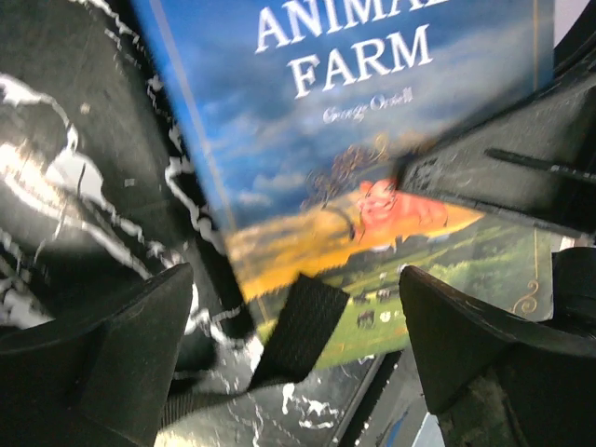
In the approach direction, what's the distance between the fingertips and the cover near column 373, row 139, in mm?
39 millimeters

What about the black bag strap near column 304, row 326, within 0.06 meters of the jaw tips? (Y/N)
Y

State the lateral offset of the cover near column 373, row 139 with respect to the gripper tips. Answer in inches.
1.2 inches right

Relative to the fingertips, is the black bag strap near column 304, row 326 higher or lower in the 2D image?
lower

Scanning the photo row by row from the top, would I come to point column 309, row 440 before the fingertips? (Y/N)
N

